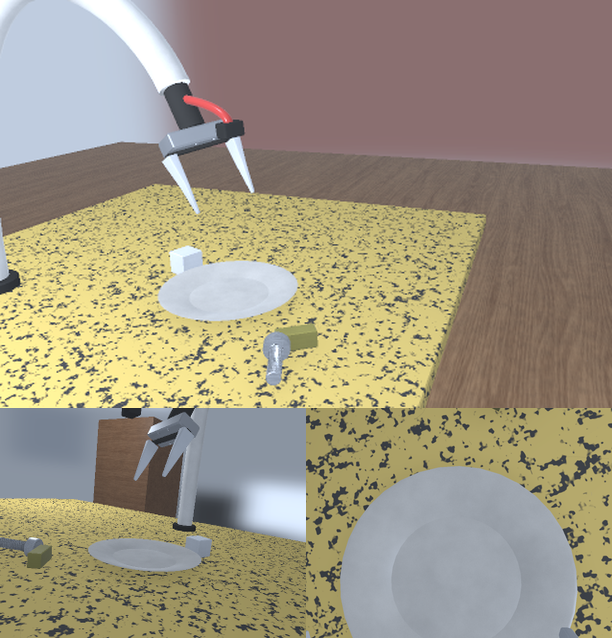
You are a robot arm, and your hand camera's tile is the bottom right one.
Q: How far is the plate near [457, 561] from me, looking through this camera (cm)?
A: 28.4 cm
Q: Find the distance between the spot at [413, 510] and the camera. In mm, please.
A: 280 mm
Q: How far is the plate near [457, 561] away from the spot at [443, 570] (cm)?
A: 1.9 cm
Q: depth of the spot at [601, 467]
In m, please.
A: 0.285 m
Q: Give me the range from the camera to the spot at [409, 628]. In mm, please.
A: 283 mm
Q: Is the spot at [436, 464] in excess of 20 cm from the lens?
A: yes
